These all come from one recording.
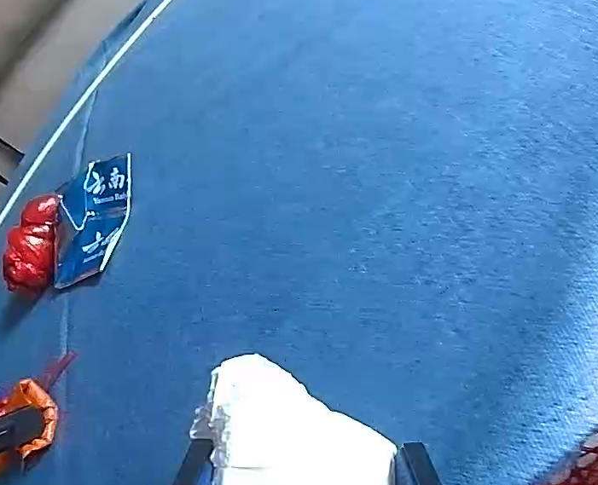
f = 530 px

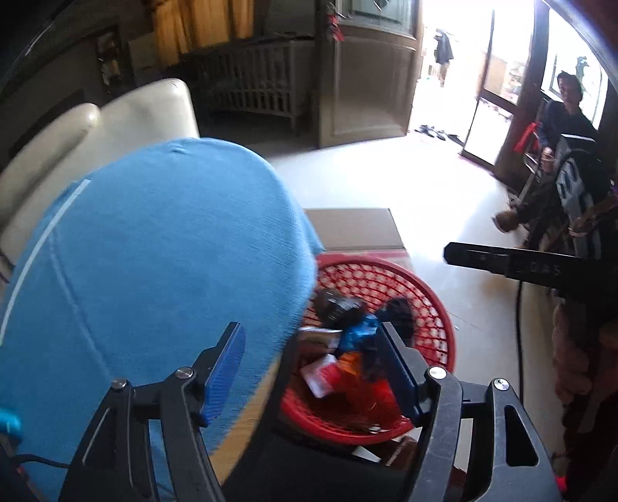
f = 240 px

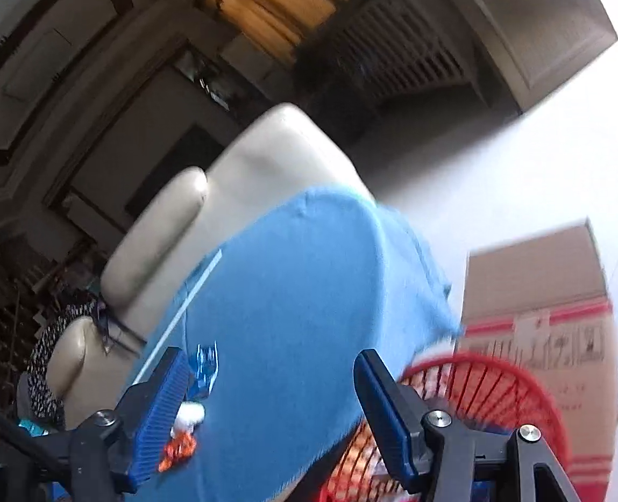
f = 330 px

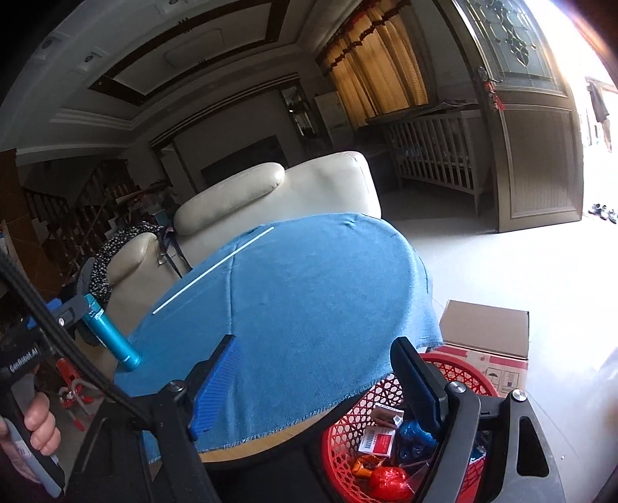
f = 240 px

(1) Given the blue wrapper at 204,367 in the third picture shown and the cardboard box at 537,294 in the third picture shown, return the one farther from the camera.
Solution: the blue wrapper
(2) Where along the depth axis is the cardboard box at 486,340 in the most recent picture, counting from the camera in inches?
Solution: 15.3 in
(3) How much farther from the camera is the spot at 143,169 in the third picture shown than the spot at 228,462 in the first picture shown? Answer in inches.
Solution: 168.5 in
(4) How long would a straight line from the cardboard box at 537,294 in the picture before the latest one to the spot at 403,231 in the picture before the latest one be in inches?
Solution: 8.6 in
